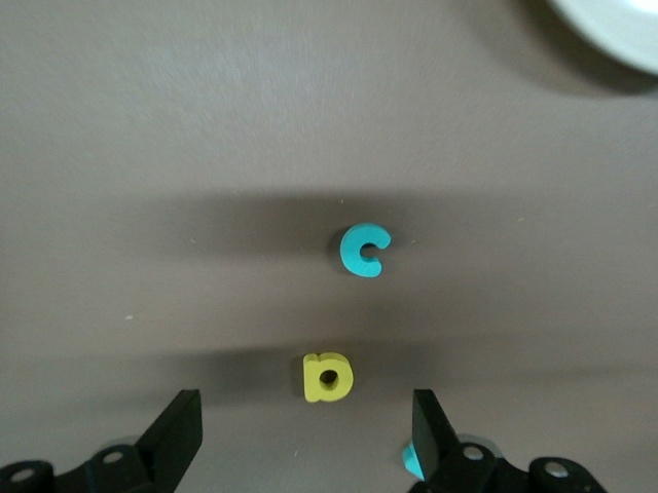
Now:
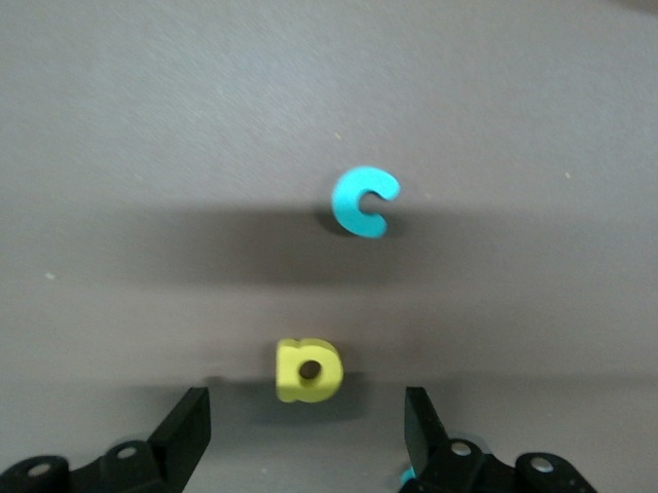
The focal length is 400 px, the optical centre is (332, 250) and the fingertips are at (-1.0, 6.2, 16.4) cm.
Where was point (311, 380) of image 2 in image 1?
[329, 384]
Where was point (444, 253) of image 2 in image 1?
[428, 284]
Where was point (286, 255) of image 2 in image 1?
[306, 292]
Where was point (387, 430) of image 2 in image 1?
[391, 412]
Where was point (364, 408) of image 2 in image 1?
[371, 394]
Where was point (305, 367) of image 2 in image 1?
[325, 374]
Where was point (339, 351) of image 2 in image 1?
[350, 361]
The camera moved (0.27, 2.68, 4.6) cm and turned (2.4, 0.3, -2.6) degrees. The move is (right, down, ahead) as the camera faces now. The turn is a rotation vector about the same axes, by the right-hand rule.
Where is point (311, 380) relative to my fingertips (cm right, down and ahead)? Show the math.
Match in image 1: (329, 384)
Lens distortion: small
With the camera's turn undone = (329, 384) rotated by (-2.4, -0.3, 2.6) degrees = (320, 403)
Disparity in y = 403 - 380 = 23 px
Pixels from centre = 403 - 250 = 153 px
Depth = (focal length * move down - pixels from centre * move ahead) / disparity = (400 * 2.68 - 153 * 4.6) / 23 = (1072 - 703.8) / 23 = 368.2 / 23 = 16.0 cm
Right of the camera = (x - centre x) * depth / focal length = (311 - 332) * 16.0 / 400 = -0.8 cm
Down from the camera = (y - centre y) * depth / focal length = (380 - 250) * 16.0 / 400 = 5.2 cm
Offset = (right, down, depth) - fingertips = (-0.8, 5.2, 16.0) - (-1.0, 6.2, 16.4) = (0.2, -1.0, -0.4) cm
Between the fingers? maybe
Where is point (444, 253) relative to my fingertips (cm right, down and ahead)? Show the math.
Match in image 1: (428, 284)
Lens distortion: small
With the camera's turn undone = (428, 284) rotated by (-2.4, -0.3, 2.6) degrees = (424, 305)
Disparity in y = 305 - 253 = 52 px
Pixels from centre = 305 - 250 = 55 px
Depth = (focal length * move down - pixels from centre * move ahead) / disparity = (400 * 2.68 - 55 * 4.6) / 52 = (1072 - 253) / 52 = 819 / 52 = 15.8 cm
Right of the camera = (x - centre x) * depth / focal length = (444 - 332) * 15.8 / 400 = 4.4 cm
Down from the camera = (y - centre y) * depth / focal length = (253 - 250) * 15.8 / 400 = 0.1 cm
Offset = (right, down, depth) - fingertips = (4.4, 0.1, 15.8) - (-1.0, 6.2, 16.4) = (5.4, -6.1, -0.6) cm
Between the fingers? no
